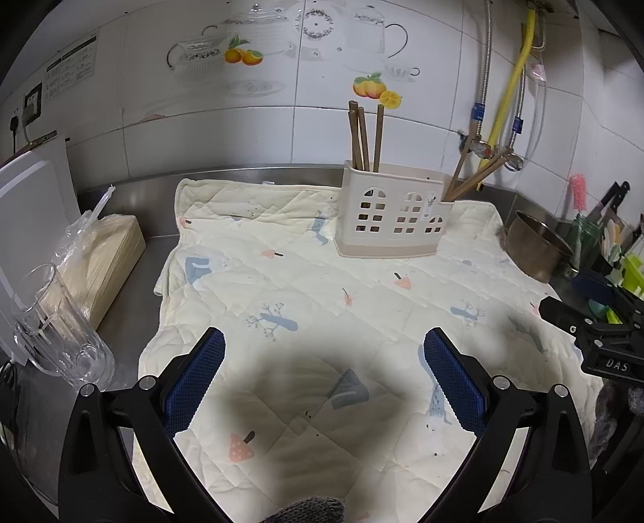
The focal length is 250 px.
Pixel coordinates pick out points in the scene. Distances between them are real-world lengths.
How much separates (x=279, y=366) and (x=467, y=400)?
202mm

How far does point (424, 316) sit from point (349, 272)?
5.02 inches

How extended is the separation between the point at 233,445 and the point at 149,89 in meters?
0.52

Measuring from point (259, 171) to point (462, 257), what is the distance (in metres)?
0.41

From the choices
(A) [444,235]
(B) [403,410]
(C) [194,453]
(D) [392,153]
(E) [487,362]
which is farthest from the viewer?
(A) [444,235]

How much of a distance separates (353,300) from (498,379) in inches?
10.22

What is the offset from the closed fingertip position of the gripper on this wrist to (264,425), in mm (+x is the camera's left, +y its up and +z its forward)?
(52, -111, 48)

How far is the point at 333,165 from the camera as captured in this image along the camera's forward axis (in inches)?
17.20

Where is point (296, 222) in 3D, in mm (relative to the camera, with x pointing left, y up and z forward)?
(50, 67, 441)

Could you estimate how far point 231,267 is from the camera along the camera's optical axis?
13.51 inches

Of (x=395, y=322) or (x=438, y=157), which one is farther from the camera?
(x=438, y=157)

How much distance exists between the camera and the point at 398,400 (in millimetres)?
209

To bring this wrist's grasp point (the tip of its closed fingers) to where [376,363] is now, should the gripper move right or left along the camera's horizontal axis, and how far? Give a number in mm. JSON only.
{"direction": "right", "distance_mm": 56}

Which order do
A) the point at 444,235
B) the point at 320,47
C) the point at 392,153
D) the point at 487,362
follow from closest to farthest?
the point at 487,362
the point at 320,47
the point at 392,153
the point at 444,235

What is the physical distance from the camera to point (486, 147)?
0.40m

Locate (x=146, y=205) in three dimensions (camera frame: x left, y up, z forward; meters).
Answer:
(0.337, 0.103, 0.373)

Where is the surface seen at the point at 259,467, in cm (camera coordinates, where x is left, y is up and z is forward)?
(5.3, -17.0, 14.5)

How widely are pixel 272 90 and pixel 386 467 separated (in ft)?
1.71

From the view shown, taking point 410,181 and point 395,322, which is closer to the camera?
point 395,322

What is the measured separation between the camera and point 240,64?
298 millimetres

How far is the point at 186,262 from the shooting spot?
12.55 inches

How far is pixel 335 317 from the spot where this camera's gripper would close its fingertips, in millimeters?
168

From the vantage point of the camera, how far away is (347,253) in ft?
1.31

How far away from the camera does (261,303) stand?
0.30 meters

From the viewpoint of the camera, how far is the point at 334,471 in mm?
149

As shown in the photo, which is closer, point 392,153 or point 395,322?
point 395,322

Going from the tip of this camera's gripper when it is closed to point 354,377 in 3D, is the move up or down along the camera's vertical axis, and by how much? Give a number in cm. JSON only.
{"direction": "down", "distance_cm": 8.5}
